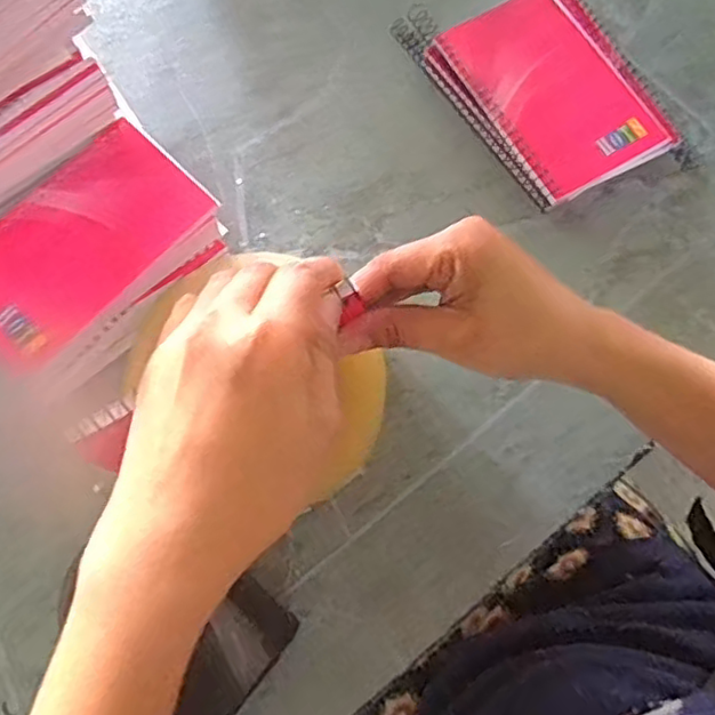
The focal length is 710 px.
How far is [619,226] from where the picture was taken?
1.386 feet

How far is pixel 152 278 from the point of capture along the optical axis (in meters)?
0.363

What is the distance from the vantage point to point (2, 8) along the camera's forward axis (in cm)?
29.1

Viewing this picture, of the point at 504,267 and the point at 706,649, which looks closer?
the point at 504,267

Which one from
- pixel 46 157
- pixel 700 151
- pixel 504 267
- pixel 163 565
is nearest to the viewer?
pixel 163 565

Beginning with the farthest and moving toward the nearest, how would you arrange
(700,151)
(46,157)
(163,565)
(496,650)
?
1. (496,650)
2. (700,151)
3. (46,157)
4. (163,565)

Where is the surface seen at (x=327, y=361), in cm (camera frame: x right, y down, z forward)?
(-1.1, -0.1, 26.0)

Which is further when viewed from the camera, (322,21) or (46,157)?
(322,21)

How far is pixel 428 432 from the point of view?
40.6cm

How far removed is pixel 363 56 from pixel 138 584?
1.160 ft

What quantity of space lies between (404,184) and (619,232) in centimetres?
13.2

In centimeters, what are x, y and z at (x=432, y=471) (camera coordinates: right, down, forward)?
(4.0, 5.8, 40.5)

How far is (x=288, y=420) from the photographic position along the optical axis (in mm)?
235

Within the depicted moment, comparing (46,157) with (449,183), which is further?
(449,183)

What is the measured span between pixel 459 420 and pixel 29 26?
296mm

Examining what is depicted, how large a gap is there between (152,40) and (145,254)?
0.621ft

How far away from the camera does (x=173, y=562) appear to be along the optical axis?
225 mm

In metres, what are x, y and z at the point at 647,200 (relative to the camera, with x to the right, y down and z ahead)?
(0.174, -0.097, 0.423)

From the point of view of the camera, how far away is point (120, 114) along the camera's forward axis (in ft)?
1.229

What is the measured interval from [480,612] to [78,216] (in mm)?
384

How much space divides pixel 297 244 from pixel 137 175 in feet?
0.337

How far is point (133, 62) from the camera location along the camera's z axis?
17.84 inches

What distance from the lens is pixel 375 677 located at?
388 millimetres
